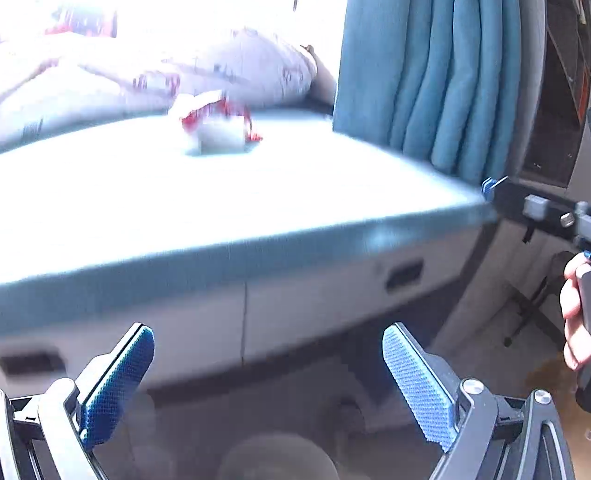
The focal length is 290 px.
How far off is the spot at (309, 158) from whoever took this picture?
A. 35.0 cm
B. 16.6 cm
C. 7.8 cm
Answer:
A. 35.0 cm
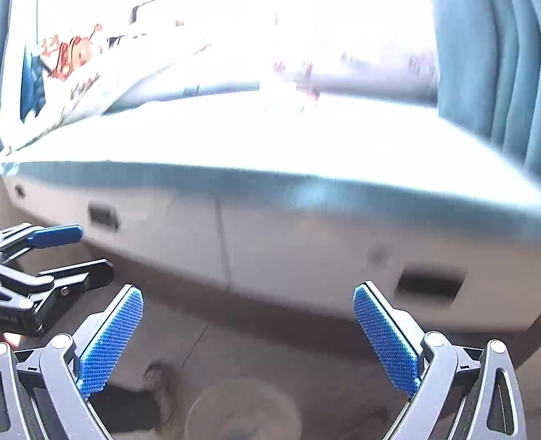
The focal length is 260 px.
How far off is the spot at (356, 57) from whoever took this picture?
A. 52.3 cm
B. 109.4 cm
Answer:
A. 52.3 cm
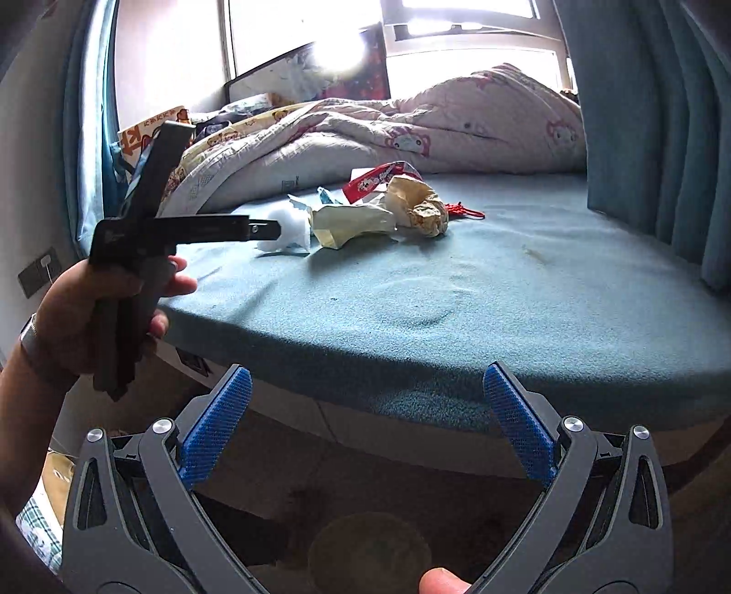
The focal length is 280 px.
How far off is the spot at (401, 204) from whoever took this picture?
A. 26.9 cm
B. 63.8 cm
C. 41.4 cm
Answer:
A. 26.9 cm
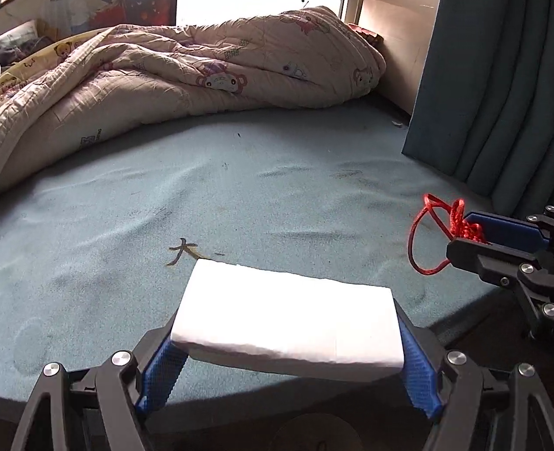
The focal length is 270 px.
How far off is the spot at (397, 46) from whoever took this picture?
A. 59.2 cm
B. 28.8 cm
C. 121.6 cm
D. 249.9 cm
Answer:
A. 59.2 cm
